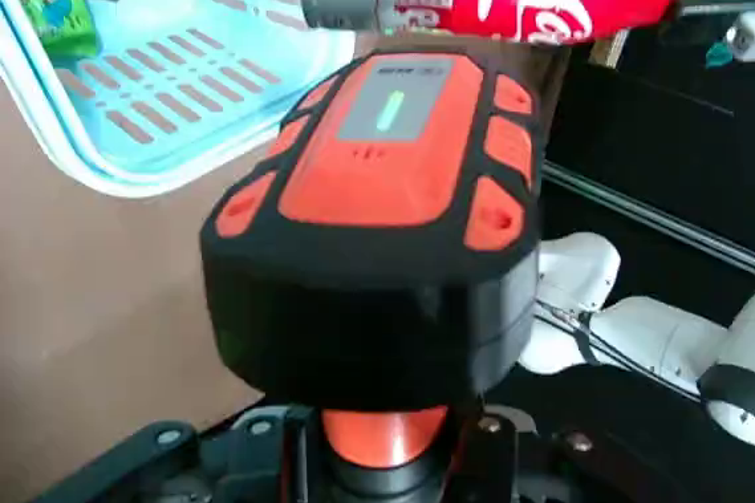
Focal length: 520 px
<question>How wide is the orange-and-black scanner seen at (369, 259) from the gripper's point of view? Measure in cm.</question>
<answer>5.8 cm wide.</answer>
